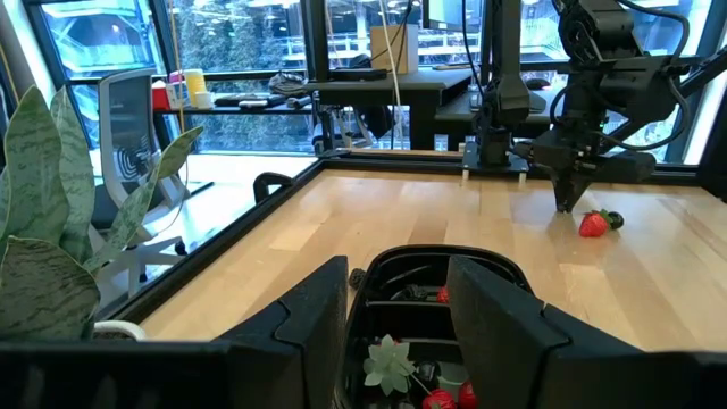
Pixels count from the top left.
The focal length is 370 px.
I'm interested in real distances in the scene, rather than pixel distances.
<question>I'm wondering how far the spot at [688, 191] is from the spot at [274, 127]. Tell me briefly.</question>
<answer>324.3 centimeters</answer>
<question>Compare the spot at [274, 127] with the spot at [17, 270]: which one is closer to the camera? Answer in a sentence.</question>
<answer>The spot at [17, 270] is closest.</answer>
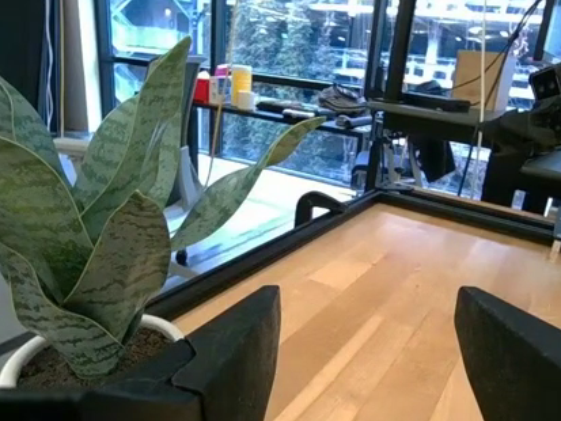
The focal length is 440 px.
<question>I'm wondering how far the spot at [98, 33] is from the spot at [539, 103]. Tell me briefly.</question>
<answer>406.9 centimeters</answer>
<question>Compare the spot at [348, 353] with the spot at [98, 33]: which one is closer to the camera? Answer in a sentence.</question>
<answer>The spot at [348, 353] is closest.</answer>
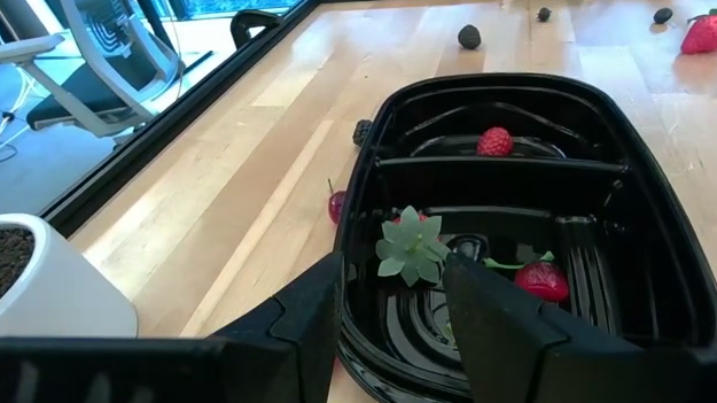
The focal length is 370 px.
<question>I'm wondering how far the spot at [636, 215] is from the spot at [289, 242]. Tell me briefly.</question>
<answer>19.6 centimeters</answer>
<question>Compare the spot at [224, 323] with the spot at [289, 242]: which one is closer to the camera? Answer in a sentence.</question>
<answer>The spot at [224, 323] is closest.</answer>
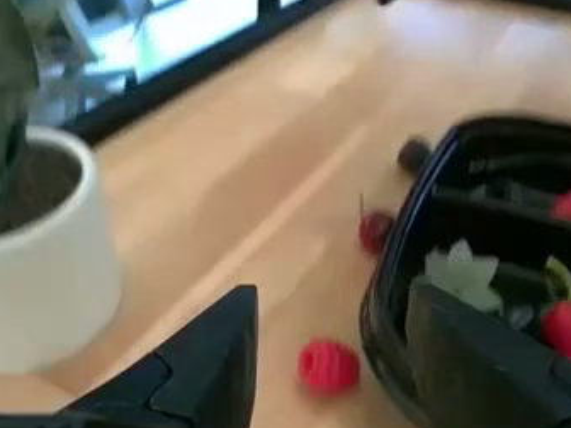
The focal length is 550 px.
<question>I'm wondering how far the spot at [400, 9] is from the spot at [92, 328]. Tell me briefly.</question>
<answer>52.7 centimeters</answer>
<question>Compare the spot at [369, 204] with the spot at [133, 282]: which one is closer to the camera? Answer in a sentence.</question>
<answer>The spot at [133, 282] is closest.</answer>
